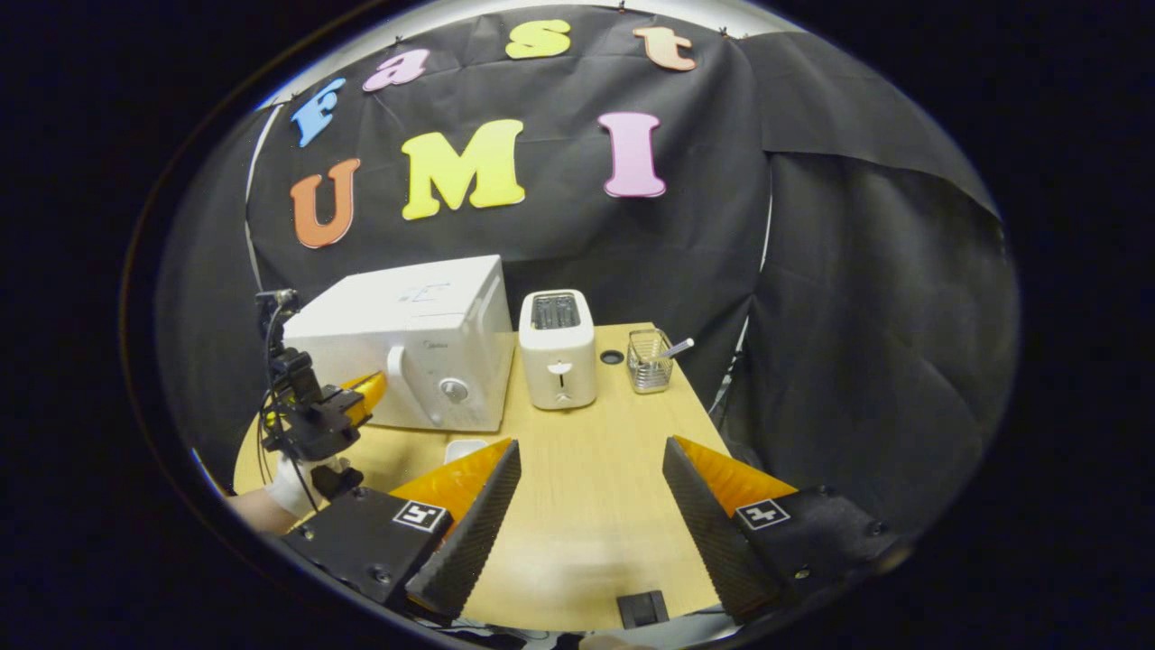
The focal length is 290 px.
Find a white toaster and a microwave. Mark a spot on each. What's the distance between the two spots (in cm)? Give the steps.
White toaster: at (558, 348), depth ≈ 44.0 cm
Microwave: at (415, 343), depth ≈ 32.9 cm
Offset in the image plane ≈ 17.9 cm
Depth offset = 44.0 - 32.9 = 11.1 cm
Distance = √(offset in the image plane² + depth offset²) = √(17.9² + 11.1²) = 21.1 cm
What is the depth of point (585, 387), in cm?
49.1
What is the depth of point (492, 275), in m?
0.505
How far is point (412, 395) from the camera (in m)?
0.358
